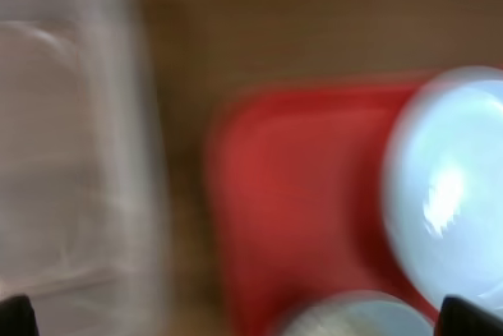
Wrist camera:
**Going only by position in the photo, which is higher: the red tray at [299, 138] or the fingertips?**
the red tray at [299, 138]

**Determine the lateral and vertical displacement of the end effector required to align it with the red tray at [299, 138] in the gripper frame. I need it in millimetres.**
right by 41 and down by 32

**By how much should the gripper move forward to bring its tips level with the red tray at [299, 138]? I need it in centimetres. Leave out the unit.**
19

